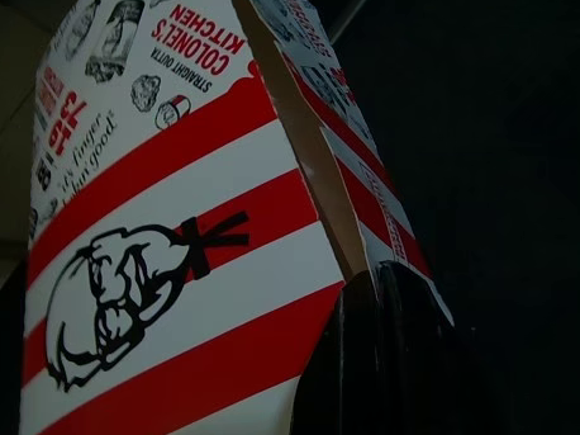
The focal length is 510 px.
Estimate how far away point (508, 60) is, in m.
0.556
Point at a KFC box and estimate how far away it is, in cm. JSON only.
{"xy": [212, 194], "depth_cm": 13.3}
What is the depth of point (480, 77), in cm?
56.0
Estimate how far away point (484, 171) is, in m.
0.542
